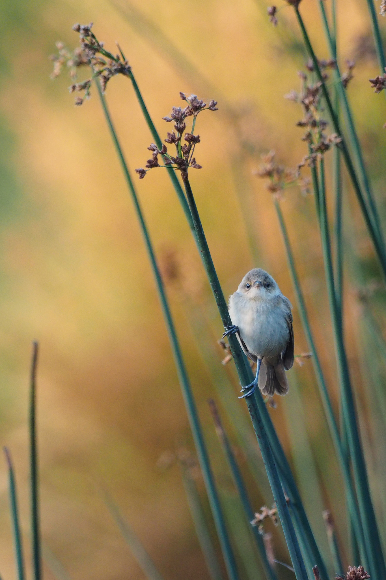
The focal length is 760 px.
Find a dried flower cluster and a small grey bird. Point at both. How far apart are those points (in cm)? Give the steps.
Dried flower cluster: pixel (313, 117), depth: about 58.0 cm
Small grey bird: pixel (263, 330), depth: about 65.2 cm
Difference across the image: about 16.8 cm
Depth difference = 65.2 - 58.0 = 7.2 cm
Total distance = sqrt(difference across the image^2 + depth difference^2) = sqrt(16.8^2 + 7.2^2) = 18.3 cm
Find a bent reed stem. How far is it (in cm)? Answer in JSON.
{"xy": [159, 147], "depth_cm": 53.3}
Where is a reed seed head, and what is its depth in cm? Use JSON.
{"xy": [178, 137], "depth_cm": 47.3}
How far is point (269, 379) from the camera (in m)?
0.687
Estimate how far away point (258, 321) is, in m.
0.655
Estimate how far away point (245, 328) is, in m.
0.659
